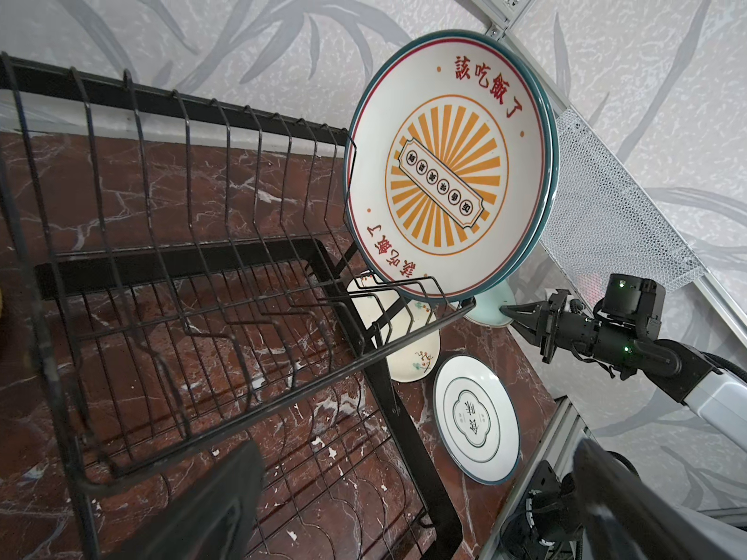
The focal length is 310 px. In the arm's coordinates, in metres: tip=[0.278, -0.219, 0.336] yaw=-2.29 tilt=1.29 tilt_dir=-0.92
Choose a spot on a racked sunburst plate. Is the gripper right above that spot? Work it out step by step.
Racked sunburst plate: at (452, 158)
Spot straight below the gripper: (212, 548)
Error right in the picture: about 0.039 m
Error up in the picture: about 0.227 m
Picture right, in the arm's axes = (cos(yaw), sin(yaw)) = (cos(-2.29), sin(-2.29)) = (-0.659, -0.752)
Picture up, in the arm's axes = (-sin(yaw), cos(yaw)) = (0.752, -0.659)
Move = error right * picture right + error up * picture up = 0.039 * (-0.659, -0.752) + 0.227 * (0.752, -0.659) = (0.145, -0.179) m
Goal = tip + move = (0.278, -0.219) + (0.145, -0.179) = (0.423, -0.398) m
Length of the move = sqrt(0.145^2 + (-0.179)^2) = 0.230 m
Lined up (within 0.02 m)? 0.230 >= 0.02, so no
